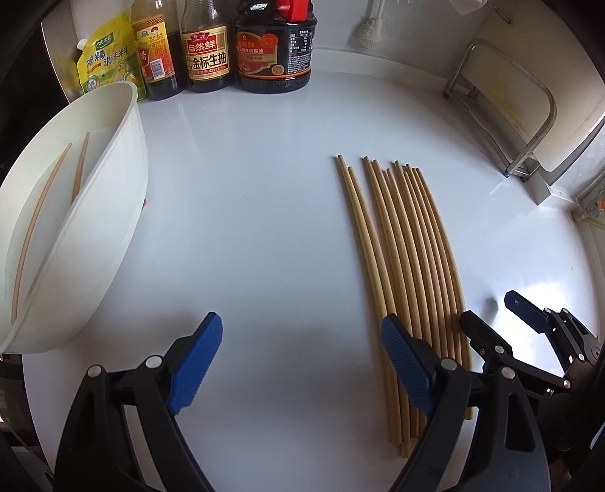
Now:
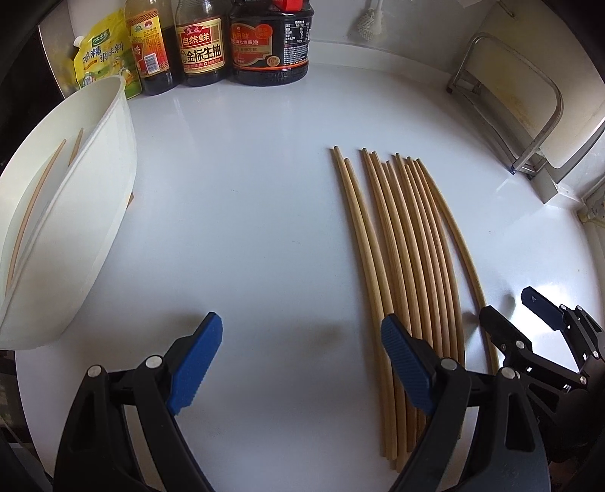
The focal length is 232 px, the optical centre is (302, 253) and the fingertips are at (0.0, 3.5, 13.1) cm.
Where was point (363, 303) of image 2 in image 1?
[366, 303]
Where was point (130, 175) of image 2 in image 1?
[143, 180]
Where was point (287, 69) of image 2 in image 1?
[291, 77]
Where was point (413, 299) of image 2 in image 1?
[413, 300]
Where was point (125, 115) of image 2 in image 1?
[138, 122]
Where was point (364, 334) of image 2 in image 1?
[369, 331]
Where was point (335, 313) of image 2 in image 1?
[336, 313]
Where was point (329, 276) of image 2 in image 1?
[331, 277]
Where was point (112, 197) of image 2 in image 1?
[128, 203]
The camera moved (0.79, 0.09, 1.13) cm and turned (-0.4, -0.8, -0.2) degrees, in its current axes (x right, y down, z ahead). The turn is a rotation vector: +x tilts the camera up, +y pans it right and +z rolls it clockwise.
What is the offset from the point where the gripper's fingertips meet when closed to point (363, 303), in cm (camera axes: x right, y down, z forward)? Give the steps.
Same point in image 1: (366, 303)
Lens distortion: small
Without the rotation = (366, 303) rotated by (0.4, 0.8, 0.2) degrees = (369, 302)
Disparity in x = 369 - 363 = 6 px, too small to triangulate
Depth ~ 13.6 cm
Right of the camera = (x - centre x) * depth / focal length = (363 - 302) * 13.6 / 232 = 3.6 cm
Down from the camera = (y - centre y) * depth / focal length = (303 - 253) * 13.6 / 232 = 2.9 cm
From the fingertips = (right, down, depth) - fingertips = (3.6, 2.9, 13.6) - (0.0, 3.5, 13.1) = (3.6, -0.6, 0.5) cm
Would the fingertips close on that exact spot? maybe
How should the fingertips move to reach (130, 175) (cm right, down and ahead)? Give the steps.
Same point in image 1: (143, 180)
Lens distortion: too large to triangulate
Depth ~ 13.7 cm
Right of the camera ~ -13.4 cm
Down from the camera ~ -6.2 cm
From the fingertips = (right, down, depth) - fingertips = (-13.4, -6.2, 13.7) - (0.0, 3.5, 13.1) = (-13.4, -9.7, 0.6) cm
Would the fingertips close on that exact spot? no
